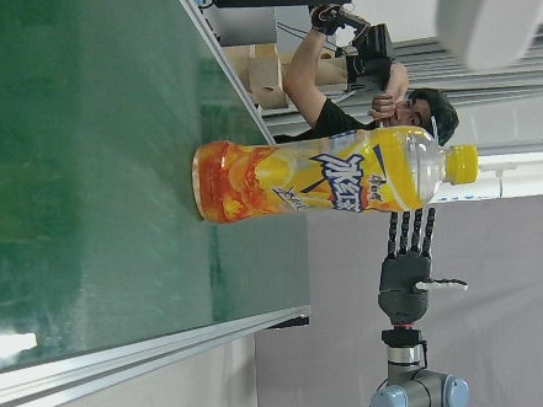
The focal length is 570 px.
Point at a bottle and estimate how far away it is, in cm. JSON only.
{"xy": [386, 169], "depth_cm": 41.1}
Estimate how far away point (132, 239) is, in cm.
31.2
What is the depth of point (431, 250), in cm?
160.3
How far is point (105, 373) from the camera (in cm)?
27.8
